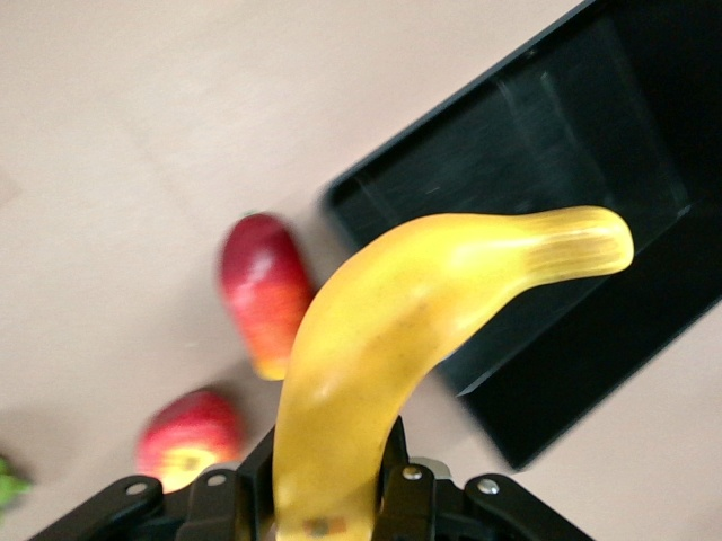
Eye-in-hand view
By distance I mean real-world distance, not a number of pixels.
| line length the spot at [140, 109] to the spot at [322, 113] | 129 mm. |
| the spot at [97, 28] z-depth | 291 mm. |
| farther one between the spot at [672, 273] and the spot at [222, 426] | The spot at [672, 273]. |
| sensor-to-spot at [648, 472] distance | 474 mm. |
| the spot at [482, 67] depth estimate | 359 mm. |
